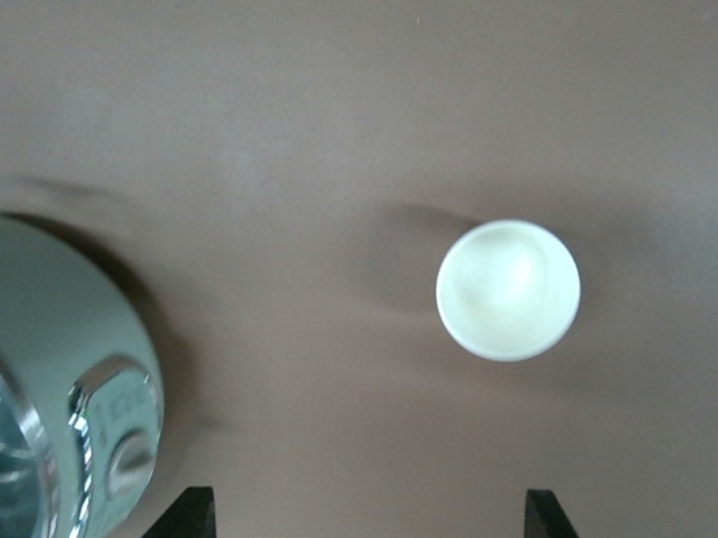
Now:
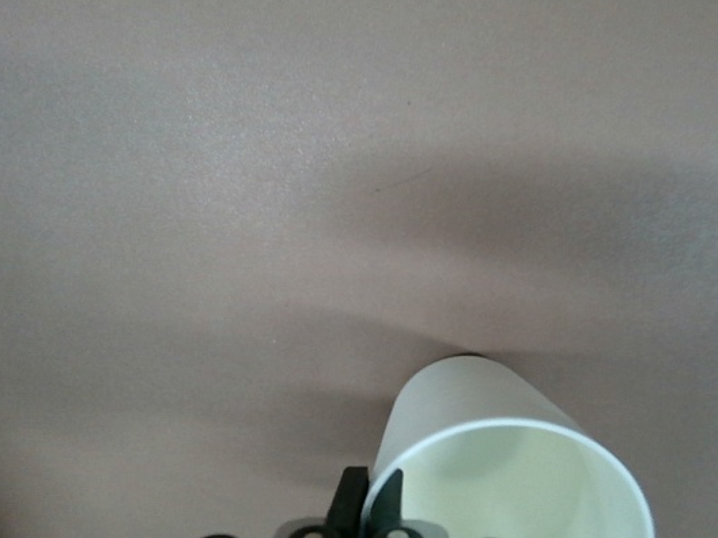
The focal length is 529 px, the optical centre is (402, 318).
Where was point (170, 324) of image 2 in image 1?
[307, 222]
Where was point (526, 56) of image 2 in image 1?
[511, 70]
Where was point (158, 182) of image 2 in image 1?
[305, 139]
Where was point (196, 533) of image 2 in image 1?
[313, 353]
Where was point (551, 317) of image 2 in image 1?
[525, 217]
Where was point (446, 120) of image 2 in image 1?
[467, 105]
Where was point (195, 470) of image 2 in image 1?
[315, 313]
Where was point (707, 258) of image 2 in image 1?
[613, 183]
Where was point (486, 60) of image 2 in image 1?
[489, 72]
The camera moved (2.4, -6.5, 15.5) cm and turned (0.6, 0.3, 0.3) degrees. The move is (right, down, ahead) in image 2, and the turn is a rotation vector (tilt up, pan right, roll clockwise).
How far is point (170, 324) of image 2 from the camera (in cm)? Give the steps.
Same point in image 1: (307, 222)
Lens distortion: small
With the camera's turn undone = (307, 222) rotated by (-0.6, -0.3, -0.3) degrees = (304, 228)
Disparity in x = 304 − 170 = 134 px
Pixels from centre = 304 − 402 = -98 px
Depth = (focal length × move right − pixels from centre × move ahead) / disparity = (529 × 2.4 − (-98) × 15.5) / 134 = (1269.6 − (-1519)) / 134 = 2788.6 / 134 = 20.8 cm
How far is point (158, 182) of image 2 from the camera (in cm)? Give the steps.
Same point in image 1: (305, 139)
Lens distortion: small
With the camera's turn undone = (305, 139) rotated by (-0.6, -0.3, -0.3) degrees = (302, 145)
Disparity in x = 302 − 158 = 144 px
Pixels from centre = 302 − 402 = -100 px
Depth = (focal length × move right − pixels from centre × move ahead) / disparity = (529 × 2.4 − (-100) × 15.5) / 144 = (1269.6 − (-1550)) / 144 = 2819.6 / 144 = 19.6 cm
